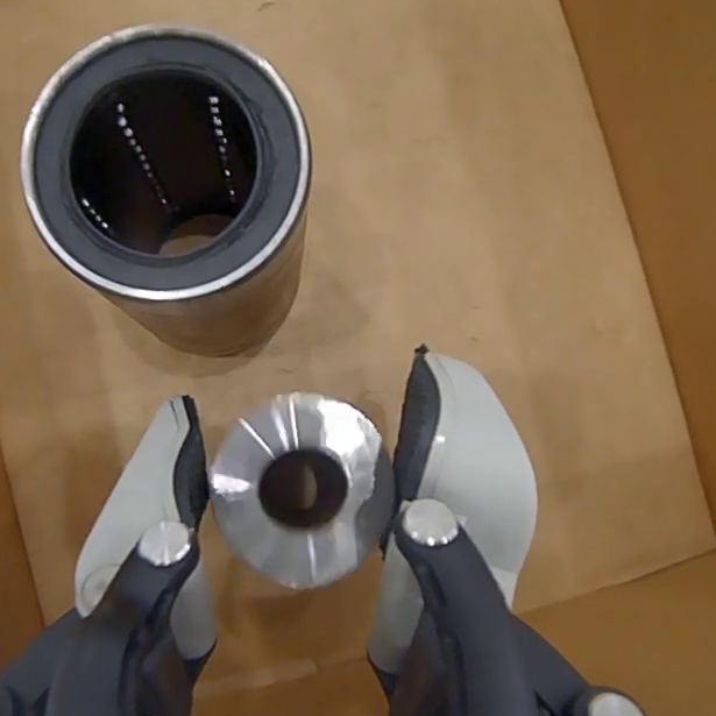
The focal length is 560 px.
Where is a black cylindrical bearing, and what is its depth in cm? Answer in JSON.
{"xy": [167, 142], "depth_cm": 11.8}
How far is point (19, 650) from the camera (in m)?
0.140
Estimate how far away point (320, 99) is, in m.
0.166
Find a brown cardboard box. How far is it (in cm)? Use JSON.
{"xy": [658, 113], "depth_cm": 14.6}
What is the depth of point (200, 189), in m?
0.144
